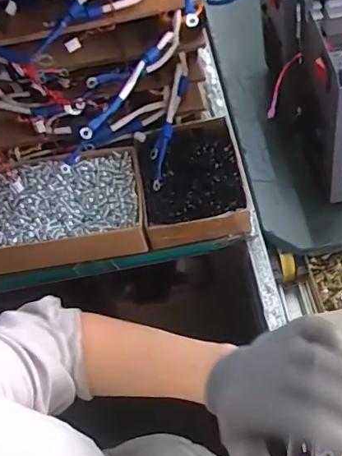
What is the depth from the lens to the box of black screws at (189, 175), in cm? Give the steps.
Edges: (182, 125), (200, 242)
Physical size across the line of sight: about 15.7 cm
Size in the image = sqrt((200 - 182)^2 + (242 - 125)^2) = 118 px
Focal length: about 460 px
Depth = focal length * physical size / size in the image = 460 * 15.7 / 118 = 61.2 cm
